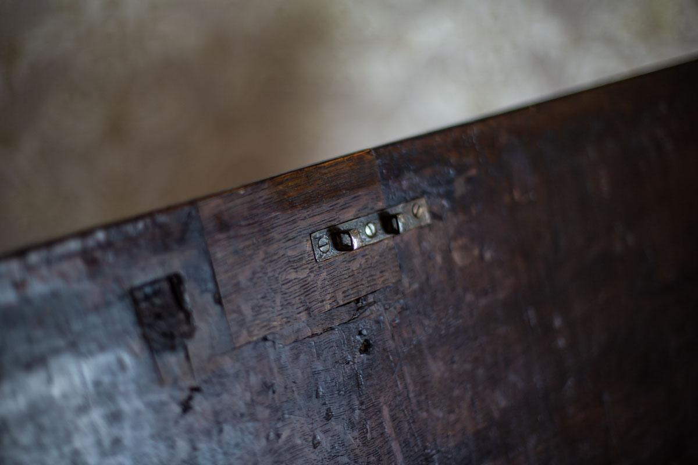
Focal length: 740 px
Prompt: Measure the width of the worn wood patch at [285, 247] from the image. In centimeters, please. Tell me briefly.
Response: My estimate is 8.2 centimeters.

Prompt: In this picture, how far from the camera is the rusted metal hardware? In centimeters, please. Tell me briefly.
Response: Maybe 33.3 centimeters.

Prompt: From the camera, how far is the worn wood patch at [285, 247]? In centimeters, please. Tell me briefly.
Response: Its depth is about 31.4 centimeters.

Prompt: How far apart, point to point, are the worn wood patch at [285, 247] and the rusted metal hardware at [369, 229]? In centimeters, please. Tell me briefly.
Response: approx 4.2 centimeters

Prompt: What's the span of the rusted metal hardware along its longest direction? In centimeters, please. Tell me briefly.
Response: I'd put the rusted metal hardware at 5.5 centimeters.

